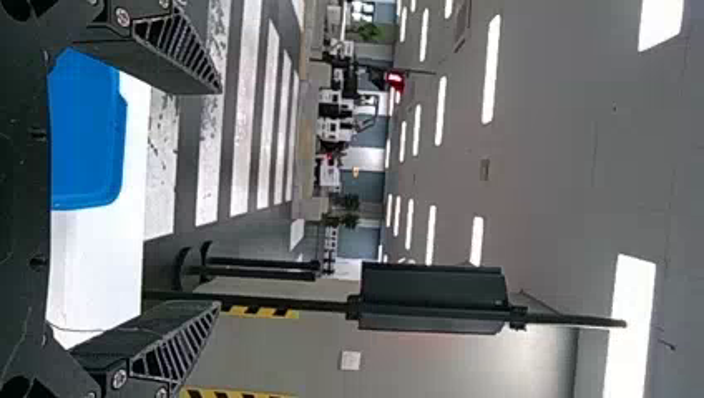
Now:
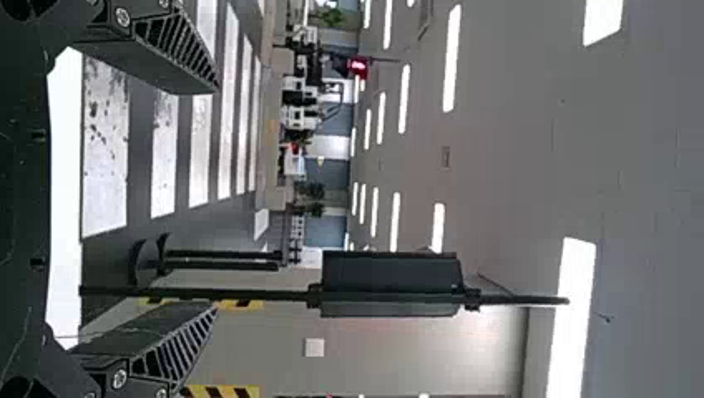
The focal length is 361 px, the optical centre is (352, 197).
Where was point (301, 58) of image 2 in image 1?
[337, 72]
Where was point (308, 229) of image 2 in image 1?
[341, 240]
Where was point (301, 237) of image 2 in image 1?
[334, 249]
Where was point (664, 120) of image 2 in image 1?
out of view
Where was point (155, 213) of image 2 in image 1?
[199, 221]
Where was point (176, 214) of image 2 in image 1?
[218, 223]
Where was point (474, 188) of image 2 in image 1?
[515, 201]
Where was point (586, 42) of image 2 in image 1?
[641, 47]
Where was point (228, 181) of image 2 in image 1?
[266, 192]
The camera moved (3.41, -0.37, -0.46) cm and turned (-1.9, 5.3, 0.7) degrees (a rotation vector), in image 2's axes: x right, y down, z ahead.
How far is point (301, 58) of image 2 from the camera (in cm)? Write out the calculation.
Same point in image 1: (337, 72)
Lens distortion: small
With the camera's turn undone = (337, 72) rotated by (1.9, -5.3, -0.7) degrees = (301, 58)
Shift in x = 301 - 301 = 0 px, too small to triangulate
Estimated depth ≈ 899.8 cm
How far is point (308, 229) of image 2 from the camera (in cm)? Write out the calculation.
Same point in image 1: (341, 240)
Lens distortion: small
With the camera's turn undone = (341, 240) rotated by (1.9, -5.3, -0.7) degrees = (308, 228)
Shift in y = 228 - 229 = -1 px, too small to triangulate
Estimated depth ≈ 1340.2 cm
